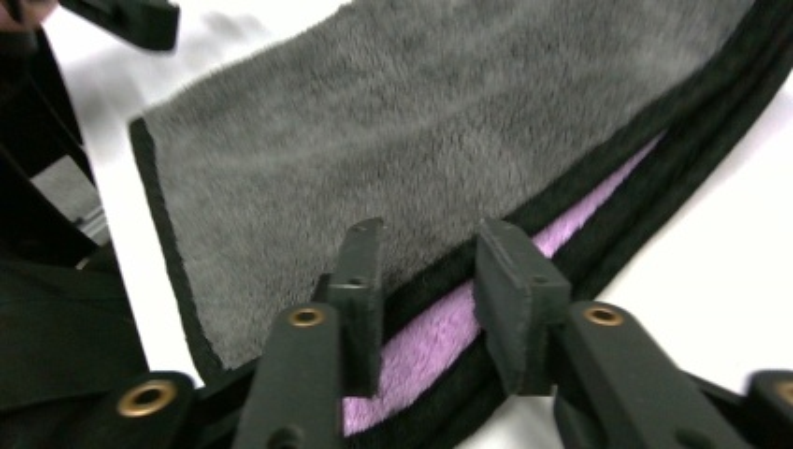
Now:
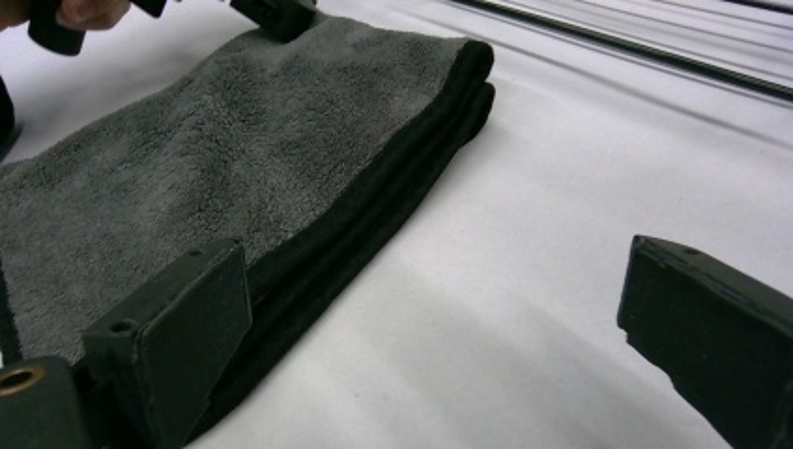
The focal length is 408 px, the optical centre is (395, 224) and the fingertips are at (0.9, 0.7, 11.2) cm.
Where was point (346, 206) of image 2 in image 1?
[569, 188]
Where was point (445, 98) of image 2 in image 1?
[730, 59]
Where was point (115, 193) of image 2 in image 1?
[272, 145]
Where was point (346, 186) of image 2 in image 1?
[572, 162]
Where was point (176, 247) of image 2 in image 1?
[355, 218]
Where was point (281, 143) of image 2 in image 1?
[482, 97]
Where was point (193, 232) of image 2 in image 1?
[373, 205]
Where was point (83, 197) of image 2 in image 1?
[240, 145]
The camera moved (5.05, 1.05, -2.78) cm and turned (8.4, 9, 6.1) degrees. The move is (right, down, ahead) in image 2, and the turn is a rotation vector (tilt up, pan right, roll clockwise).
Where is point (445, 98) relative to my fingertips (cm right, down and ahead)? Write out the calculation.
Match in image 1: (730, 59)
Lens distortion: small
Corrected for the turn = (730, 59) rotated by (-8.4, -9, -6.1) degrees = (609, 112)
Parallax in x = 609 - 445 = 164 px
Pixels from centre = 609 - 395 = 214 px
Depth = (focal length × move right - pixels from centre × move ahead) / parallax = (408 × 5.05 - 214 × (-2.78)) / 164 = (2060.4 - (-594.92)) / 164 = 2655.32 / 164 = 16.2 cm
Right of the camera = (x - centre x) × depth / focal length = (445 - 395) × 16.2 / 408 = 2.0 cm
Down from the camera = (y - centre y) × depth / focal length = (98 - 224) × 16.2 / 408 = -5.0 cm
From the fingertips = (right, down, depth) - fingertips = (2.0, -5.0, 16.2) - (0.9, 0.7, 11.2) = (1.1, -5.7, 5.0) cm
Between the fingers? no
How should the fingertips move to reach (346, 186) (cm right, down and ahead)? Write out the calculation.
Match in image 1: (572, 162)
Lens distortion: small
Corrected for the turn = (572, 162) rotated by (-8.4, -9, -6.1) degrees = (494, 210)
Parallax in x = 494 - 346 = 148 px
Pixels from centre = 494 - 395 = 99 px
Depth = (focal length × move right - pixels from centre × move ahead) / parallax = (408 × 5.05 - 99 × (-2.78)) / 148 = (2060.4 - (-275.22)) / 148 = 2335.62 / 148 = 15.8 cm
Right of the camera = (x - centre x) × depth / focal length = (346 - 395) × 15.8 / 408 = -1.9 cm
Down from the camera = (y - centre y) × depth / focal length = (186 - 224) × 15.8 / 408 = -1.5 cm
From the fingertips = (right, down, depth) - fingertips = (-1.9, -1.5, 15.8) - (0.9, 0.7, 11.2) = (-2.8, -2.2, 4.6) cm
Between the fingers? no
